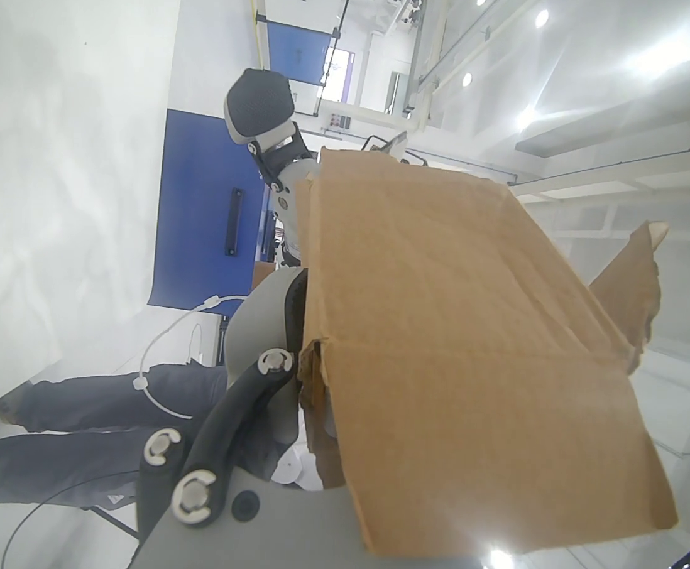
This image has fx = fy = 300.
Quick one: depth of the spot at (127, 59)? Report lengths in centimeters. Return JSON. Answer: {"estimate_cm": 34.9}
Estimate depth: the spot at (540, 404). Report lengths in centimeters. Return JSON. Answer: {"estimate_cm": 7.1}
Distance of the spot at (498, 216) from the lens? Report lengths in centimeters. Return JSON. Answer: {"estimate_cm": 11.2}
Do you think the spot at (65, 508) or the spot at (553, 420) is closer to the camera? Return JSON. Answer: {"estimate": "spot at (553, 420)"}
